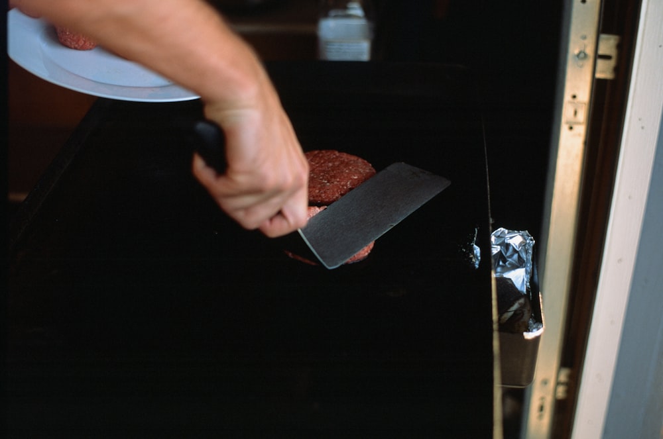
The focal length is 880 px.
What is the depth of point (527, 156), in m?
1.498
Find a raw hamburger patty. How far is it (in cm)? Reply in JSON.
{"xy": [350, 261], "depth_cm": 98.9}
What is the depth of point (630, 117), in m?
1.021
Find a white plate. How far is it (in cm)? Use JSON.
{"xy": [84, 65], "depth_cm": 114.5}
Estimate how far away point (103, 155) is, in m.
1.157
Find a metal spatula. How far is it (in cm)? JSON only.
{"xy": [352, 206], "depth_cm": 102.0}
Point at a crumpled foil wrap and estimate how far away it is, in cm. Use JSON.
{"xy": [516, 273], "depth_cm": 104.2}
